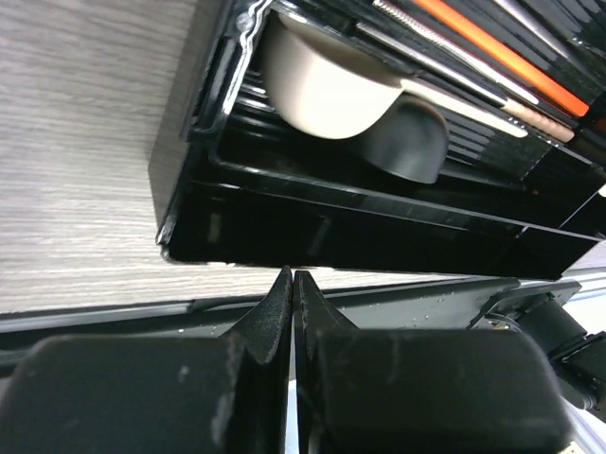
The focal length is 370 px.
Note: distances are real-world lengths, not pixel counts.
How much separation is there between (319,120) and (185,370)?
0.098 m

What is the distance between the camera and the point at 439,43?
0.157 meters

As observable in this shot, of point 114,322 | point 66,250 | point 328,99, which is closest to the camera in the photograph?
point 328,99

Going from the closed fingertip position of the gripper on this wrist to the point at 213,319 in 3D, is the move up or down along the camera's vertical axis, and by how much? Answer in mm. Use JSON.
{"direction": "down", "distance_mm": 41}

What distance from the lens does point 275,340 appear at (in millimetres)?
76

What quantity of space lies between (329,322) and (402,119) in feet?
0.287

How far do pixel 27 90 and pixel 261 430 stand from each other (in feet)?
0.425

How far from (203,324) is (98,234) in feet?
0.324

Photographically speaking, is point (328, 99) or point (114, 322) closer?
point (328, 99)

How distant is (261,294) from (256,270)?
2.7 cm

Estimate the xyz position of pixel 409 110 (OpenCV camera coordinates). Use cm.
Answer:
(4.1, -4.6, 14.2)

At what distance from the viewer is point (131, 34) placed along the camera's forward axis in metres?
0.120

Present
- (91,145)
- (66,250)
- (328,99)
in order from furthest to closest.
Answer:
(66,250), (91,145), (328,99)

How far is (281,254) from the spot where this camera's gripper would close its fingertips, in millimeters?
12

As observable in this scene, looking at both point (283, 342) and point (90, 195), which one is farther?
point (90, 195)

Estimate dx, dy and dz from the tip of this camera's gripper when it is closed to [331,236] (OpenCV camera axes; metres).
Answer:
(0.017, -0.014, 0.033)

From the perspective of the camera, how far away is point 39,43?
113 mm

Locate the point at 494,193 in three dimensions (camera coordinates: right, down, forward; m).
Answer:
(0.113, -0.021, 0.218)

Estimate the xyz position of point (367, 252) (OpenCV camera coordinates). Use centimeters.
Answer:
(3.3, 1.2, 18.9)

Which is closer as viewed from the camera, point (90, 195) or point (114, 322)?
point (90, 195)

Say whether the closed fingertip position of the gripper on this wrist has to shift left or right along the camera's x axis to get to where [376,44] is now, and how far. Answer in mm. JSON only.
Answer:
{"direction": "right", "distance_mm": 32}

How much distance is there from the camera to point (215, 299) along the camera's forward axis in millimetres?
238

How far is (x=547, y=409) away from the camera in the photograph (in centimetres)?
3.0

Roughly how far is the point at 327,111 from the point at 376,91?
1.6cm

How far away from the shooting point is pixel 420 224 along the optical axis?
23.7cm

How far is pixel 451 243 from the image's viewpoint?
24.2cm

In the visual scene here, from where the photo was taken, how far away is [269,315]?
0.094 metres
